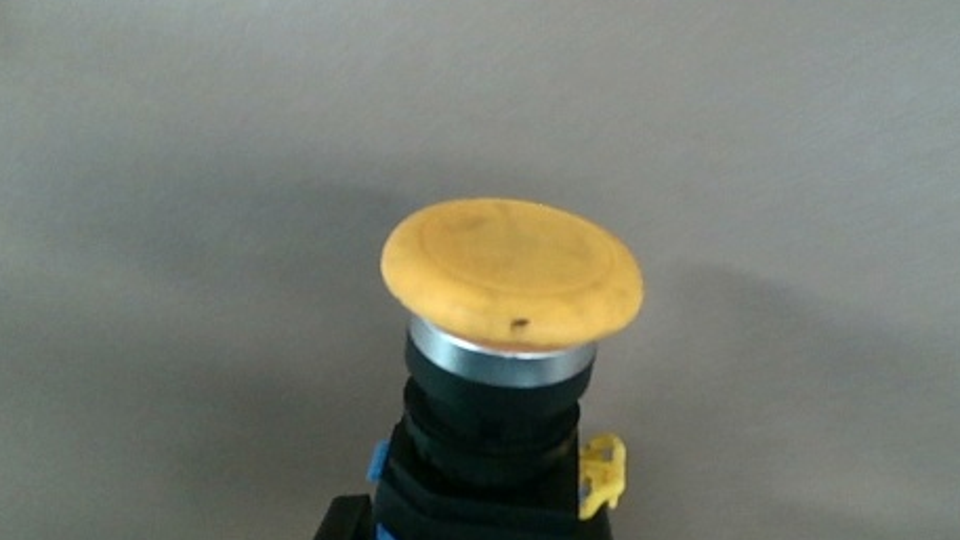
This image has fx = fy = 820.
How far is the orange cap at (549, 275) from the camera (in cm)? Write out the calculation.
Real size ~ 4.1 cm
Opposite edges: (383, 275), (641, 275)
Size in the image = 641 - 383 = 258 px
Distance = focal length * real size / size in the image = 820 * 4.1 / 258 = 13.0 cm
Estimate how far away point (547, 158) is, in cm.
21.1
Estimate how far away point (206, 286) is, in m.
0.232
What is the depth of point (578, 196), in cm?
21.1
